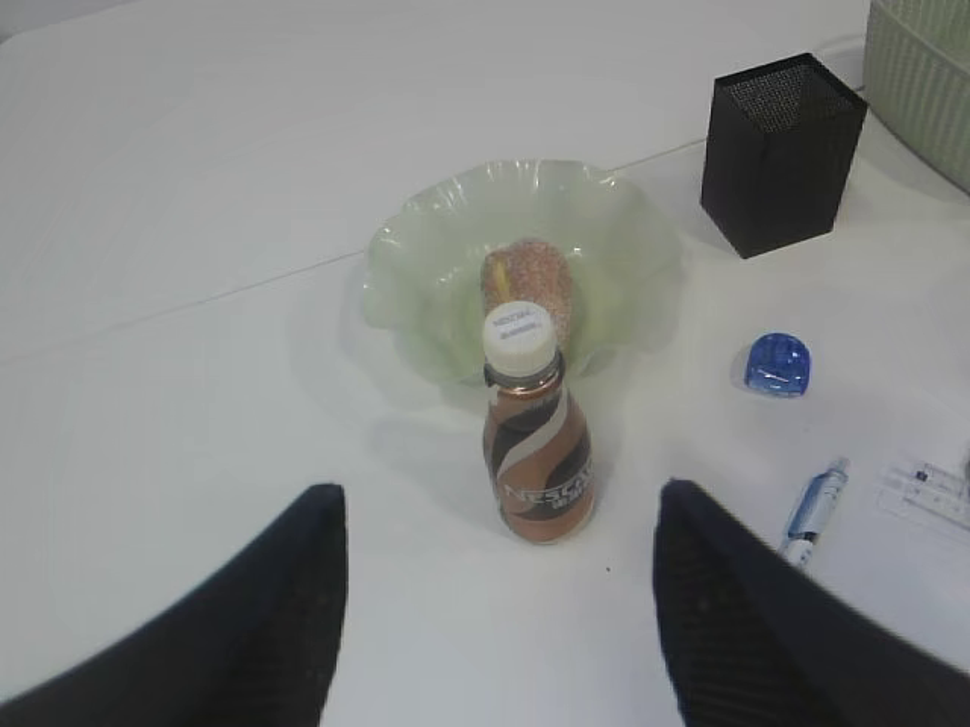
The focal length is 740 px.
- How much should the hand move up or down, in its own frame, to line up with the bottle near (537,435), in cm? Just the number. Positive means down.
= 10
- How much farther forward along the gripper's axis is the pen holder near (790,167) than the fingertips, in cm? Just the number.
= 40
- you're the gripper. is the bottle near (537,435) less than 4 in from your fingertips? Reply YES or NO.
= NO
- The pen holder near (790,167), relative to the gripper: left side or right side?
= right
